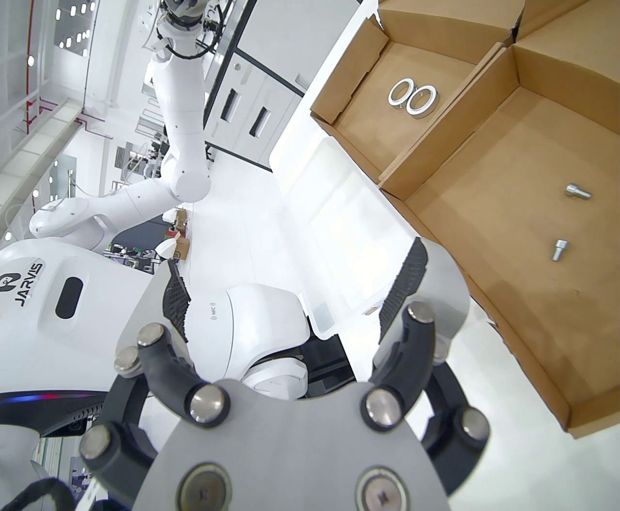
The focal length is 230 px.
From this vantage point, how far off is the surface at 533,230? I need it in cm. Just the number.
23.6

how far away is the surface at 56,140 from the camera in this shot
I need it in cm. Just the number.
518.5

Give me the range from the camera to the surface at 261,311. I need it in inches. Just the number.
19.8

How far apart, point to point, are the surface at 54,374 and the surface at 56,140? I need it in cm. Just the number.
777.9

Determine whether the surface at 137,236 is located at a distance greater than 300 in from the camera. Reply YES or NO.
NO

